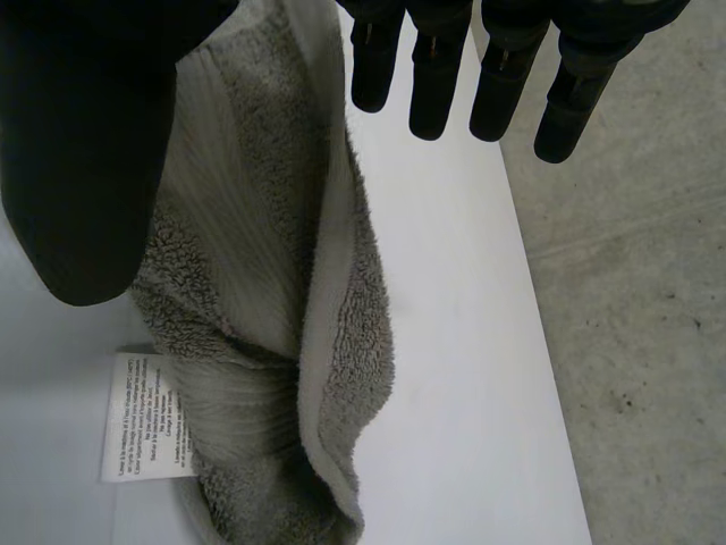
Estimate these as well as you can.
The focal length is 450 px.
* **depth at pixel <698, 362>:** 19.3 in.
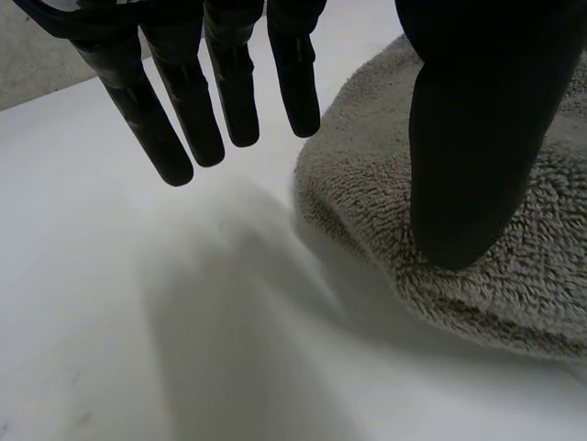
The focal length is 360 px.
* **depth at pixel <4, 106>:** 21.9 in.
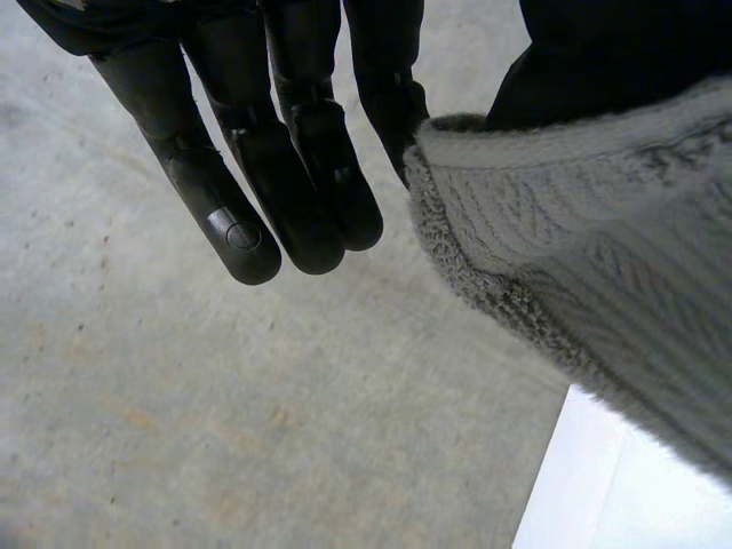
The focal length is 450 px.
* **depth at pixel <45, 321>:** 27.2 in.
